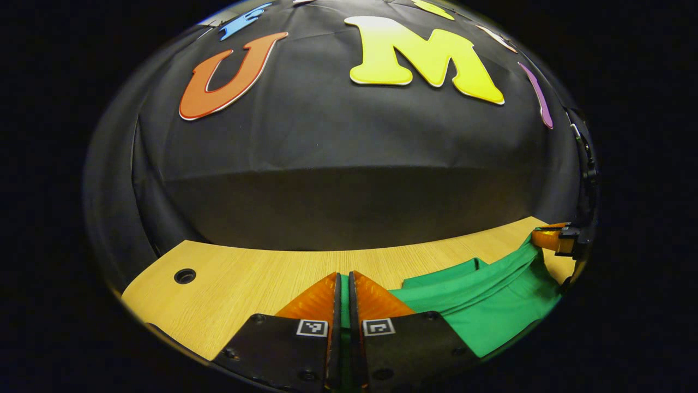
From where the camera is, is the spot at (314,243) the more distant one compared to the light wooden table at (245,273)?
Yes
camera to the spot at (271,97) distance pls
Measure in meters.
0.22 meters
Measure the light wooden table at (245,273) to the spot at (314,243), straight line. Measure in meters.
0.14 meters
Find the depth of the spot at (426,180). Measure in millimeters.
260 millimeters
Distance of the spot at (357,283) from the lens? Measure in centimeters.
12 centimeters
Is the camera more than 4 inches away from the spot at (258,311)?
Yes
